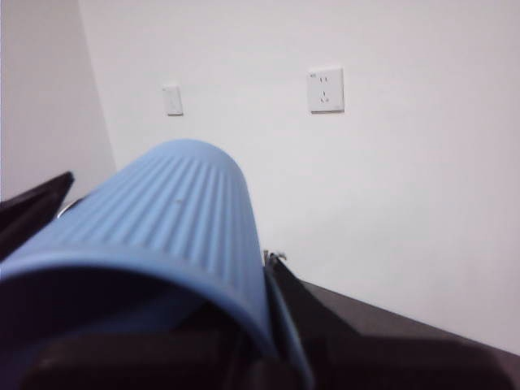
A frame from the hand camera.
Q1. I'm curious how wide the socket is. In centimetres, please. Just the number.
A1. 8.3

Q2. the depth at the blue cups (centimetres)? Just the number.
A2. 8.5

